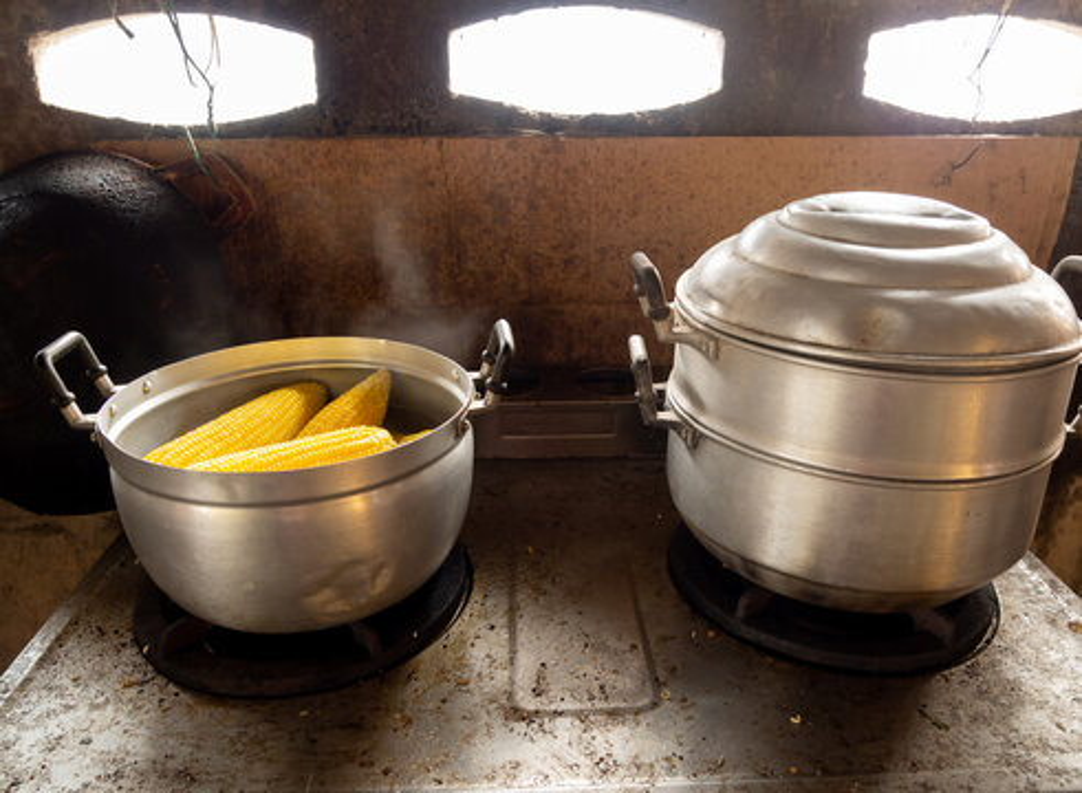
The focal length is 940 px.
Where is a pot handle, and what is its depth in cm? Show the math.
Location: (653, 395)
Endpoints: (629, 338), (690, 448)
Apparent size = sqrt((690 - 629)^2 + (448 - 338)^2) = 126 px
Physical size ≈ 10.1 cm
Distance from the camera = focal length * physical size / apparent size = 940 * 10.1 / 126 = 75.3 cm
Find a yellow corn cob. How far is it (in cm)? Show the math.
Location: (305, 452)
Endpoints: (192, 470), (393, 439)
Apparent size = sqrt((393 - 192)^2 + (470 - 439)^2) = 203 px
Physical size ≈ 15.1 cm
Distance from the camera = focal length * physical size / apparent size = 940 * 15.1 / 203 = 69.9 cm
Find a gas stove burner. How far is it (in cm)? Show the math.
Location: (831, 626)
Endpoints: (677, 587), (981, 648)
Apparent size = sqrt((981 - 677)^2 + (648 - 587)^2) = 310 px
Physical size ≈ 24.6 cm
Distance from the camera = focal length * physical size / apparent size = 940 * 24.6 / 310 = 74.6 cm
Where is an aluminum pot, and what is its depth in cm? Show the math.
Location: (303, 509)
Endpoints: (113, 483), (470, 479)
Apparent size = sqrt((470 - 113)^2 + (483 - 479)^2) = 357 px
Physical size ≈ 25.2 cm
Distance from the camera = focal length * physical size / apparent size = 940 * 25.2 / 357 = 66.4 cm
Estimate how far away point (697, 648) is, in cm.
74.6
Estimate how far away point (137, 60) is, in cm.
104.4
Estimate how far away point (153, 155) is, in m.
0.997
